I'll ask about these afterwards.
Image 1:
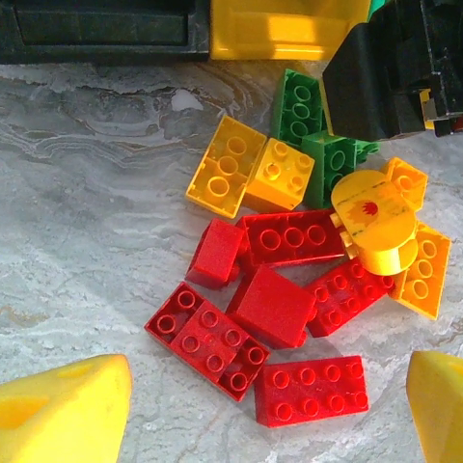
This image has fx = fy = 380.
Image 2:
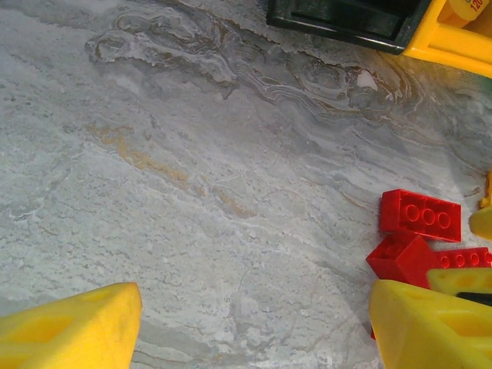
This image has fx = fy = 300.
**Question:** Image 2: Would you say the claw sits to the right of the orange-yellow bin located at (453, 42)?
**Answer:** nope

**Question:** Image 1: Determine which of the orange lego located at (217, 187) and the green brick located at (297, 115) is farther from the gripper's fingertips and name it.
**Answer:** the green brick

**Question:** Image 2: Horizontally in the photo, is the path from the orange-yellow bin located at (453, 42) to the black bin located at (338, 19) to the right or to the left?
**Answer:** left

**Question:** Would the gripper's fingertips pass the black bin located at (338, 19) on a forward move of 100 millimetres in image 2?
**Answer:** nope

